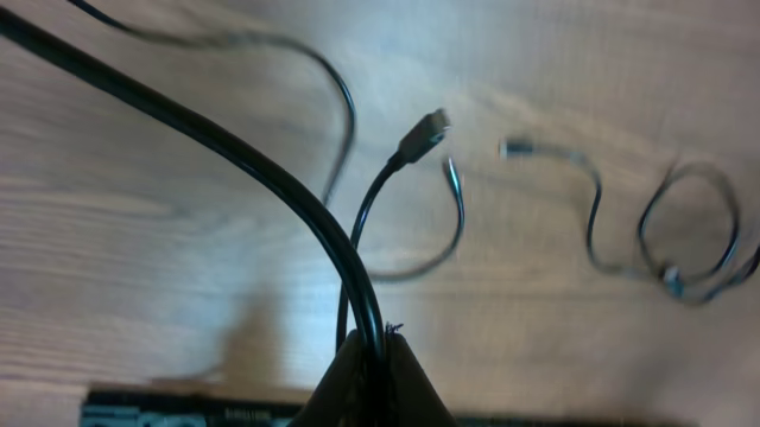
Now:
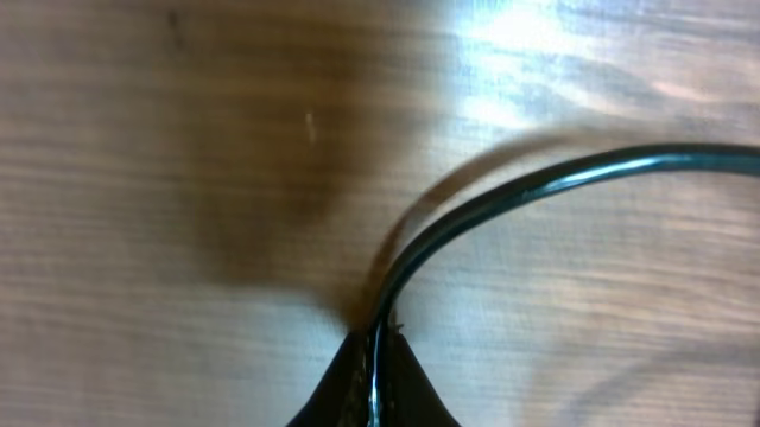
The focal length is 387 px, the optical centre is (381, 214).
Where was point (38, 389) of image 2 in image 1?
[48, 110]
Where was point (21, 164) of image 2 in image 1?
[68, 22]
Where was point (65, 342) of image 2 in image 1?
[66, 91]
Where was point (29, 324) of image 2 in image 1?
[53, 81]
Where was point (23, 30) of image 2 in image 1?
out of view
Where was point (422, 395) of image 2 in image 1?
on the gripper
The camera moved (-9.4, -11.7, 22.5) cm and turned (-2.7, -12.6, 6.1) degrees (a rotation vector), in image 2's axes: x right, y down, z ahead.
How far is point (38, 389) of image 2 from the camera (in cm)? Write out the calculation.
Same point in image 1: (48, 110)
Lens distortion: small
Corrected for the turn = (48, 110) rotated by (2.7, 12.6, -6.1) degrees = (163, 134)
Shift in y = 134 - 389 = -255 px
Pixels from centre = 134 - 214 = -80 px
Depth = (focal length * move down - pixels from centre * move ahead) / shift = (387 * (-11.7) - (-80) * 22.5) / (-255) = (-4527.9 - (-1800)) / (-255) = -2727.9 / (-255) = 10.7 cm
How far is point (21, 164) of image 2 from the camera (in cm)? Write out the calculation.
Same point in image 1: (68, 22)
Lens distortion: small
Corrected for the turn = (68, 22) rotated by (2.7, 12.6, -6.1) degrees = (168, 54)
Shift in x = 168 - 21 = 147 px
Pixels from centre = 168 - 381 = -213 px
Depth = (focal length * move right - pixels from centre * move ahead) / shift = (387 * (-9.4) - (-213) * 22.5) / 147 = (-3637.8 - (-4792.5)) / 147 = 1154.7 / 147 = 7.9 cm
